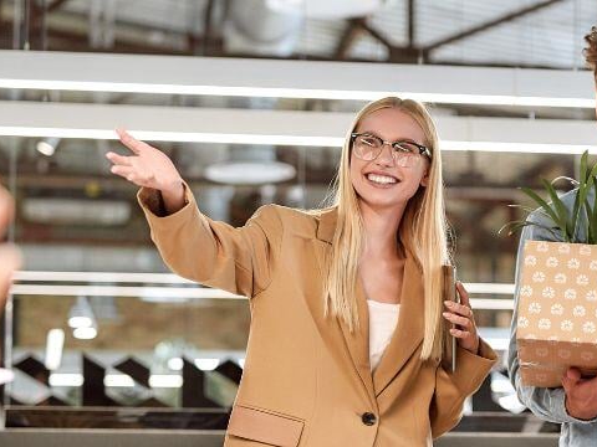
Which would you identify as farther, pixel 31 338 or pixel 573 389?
pixel 31 338

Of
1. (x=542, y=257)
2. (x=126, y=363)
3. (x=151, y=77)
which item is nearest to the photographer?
(x=542, y=257)

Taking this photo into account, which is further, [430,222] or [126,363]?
[126,363]

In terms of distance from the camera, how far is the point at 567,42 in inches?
329

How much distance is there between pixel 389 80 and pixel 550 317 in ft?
12.8

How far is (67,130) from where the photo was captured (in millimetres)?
6320

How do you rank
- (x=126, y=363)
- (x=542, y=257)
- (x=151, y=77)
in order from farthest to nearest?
(x=126, y=363) → (x=151, y=77) → (x=542, y=257)

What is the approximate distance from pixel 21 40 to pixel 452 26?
2.47 metres

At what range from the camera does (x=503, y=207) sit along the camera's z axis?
829cm

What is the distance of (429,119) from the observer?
2581mm

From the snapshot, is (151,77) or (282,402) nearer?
(282,402)

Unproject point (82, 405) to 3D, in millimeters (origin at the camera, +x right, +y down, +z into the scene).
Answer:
(-1065, 901, 7279)

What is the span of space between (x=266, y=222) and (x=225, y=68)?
145 inches

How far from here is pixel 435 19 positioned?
8508 millimetres

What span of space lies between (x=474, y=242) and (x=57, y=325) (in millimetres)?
2377

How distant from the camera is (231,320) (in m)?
8.13

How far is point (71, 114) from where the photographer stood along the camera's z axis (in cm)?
637

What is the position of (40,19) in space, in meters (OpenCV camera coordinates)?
(-1.43, -1.13, 8.17)

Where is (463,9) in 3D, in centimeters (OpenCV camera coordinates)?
(98, -127, 861)

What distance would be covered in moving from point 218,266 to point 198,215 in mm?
99

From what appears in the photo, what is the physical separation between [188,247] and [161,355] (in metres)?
5.98

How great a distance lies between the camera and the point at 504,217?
828 centimetres

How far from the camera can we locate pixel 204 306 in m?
8.15
